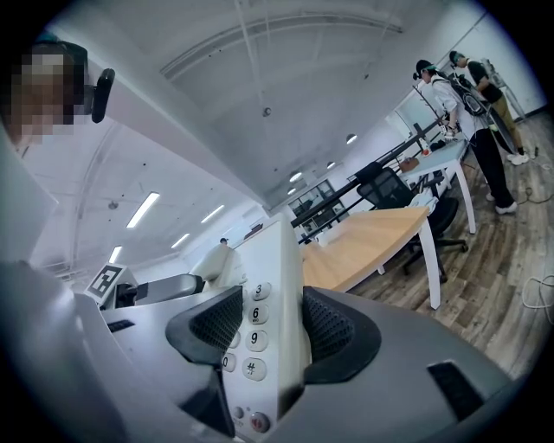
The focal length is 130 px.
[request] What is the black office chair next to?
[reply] The black office chair is next to a table with a light wood top.
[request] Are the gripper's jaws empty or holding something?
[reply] Holding something
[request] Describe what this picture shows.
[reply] A gripper holds a white device with number keys in a bright office-like room with tables, a black chair and people standing in the background.
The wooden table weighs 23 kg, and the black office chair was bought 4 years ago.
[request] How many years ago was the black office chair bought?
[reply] The black office chair was bought 4 years ago.
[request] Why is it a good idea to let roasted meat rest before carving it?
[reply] Resting helps the meat hold on to its juices when it is cut.
[request] Find the depth of the telephone at (269, 333). Reply in plain English.
[reply] Looks like 7 cm.
